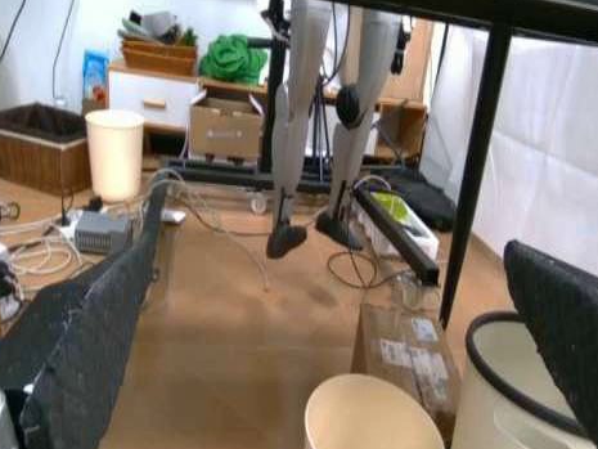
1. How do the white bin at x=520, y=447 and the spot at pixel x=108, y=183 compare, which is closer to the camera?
The white bin at x=520, y=447.
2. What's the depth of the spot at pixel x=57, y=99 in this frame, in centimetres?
236.5 cm.
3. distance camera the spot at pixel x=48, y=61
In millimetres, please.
2300 mm.
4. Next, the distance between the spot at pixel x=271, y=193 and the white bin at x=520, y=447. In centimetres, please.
157.3 cm.
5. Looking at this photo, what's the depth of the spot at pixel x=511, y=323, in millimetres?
642 mm.
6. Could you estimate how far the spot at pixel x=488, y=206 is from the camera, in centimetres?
194.7 cm.
